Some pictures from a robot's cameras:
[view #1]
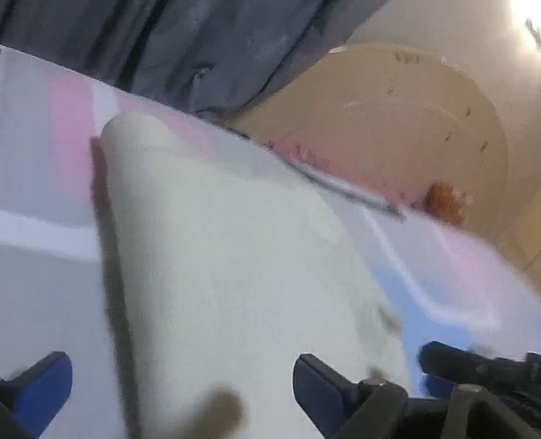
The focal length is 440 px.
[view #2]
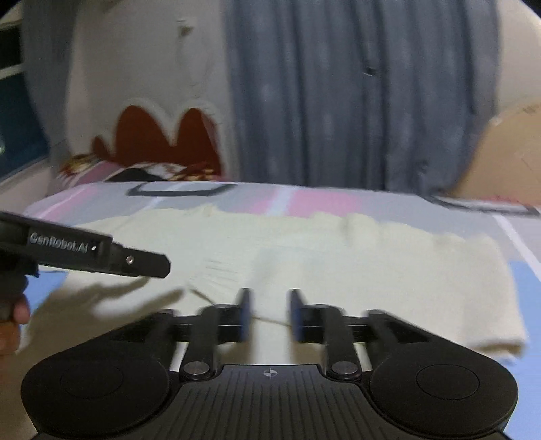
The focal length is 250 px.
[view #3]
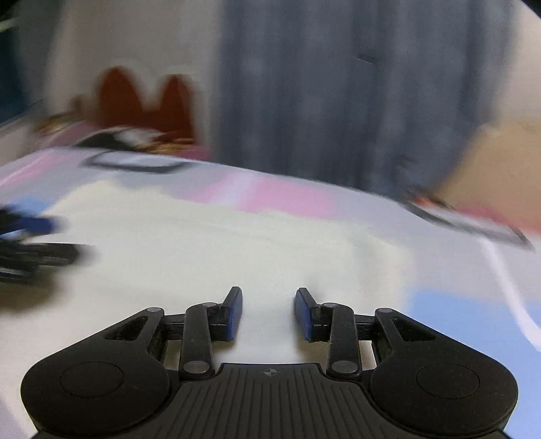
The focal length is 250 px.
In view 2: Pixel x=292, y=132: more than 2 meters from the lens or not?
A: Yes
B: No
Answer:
B
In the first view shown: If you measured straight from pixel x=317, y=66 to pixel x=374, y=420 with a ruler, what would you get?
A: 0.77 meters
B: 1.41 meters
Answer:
B
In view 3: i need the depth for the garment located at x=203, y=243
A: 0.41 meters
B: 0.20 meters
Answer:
B
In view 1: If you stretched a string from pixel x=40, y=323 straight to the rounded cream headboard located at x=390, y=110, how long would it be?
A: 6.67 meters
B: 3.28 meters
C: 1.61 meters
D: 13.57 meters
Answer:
C
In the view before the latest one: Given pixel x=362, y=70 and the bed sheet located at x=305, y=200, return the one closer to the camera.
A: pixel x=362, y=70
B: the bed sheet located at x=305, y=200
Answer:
B
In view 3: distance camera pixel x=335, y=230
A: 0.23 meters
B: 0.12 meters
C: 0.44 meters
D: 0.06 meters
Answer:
A
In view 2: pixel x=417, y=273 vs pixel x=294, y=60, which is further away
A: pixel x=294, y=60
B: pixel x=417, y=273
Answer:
A
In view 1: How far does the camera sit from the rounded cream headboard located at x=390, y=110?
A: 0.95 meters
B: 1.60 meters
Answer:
B
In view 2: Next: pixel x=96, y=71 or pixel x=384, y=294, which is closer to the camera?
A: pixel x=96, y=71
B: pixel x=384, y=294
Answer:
B
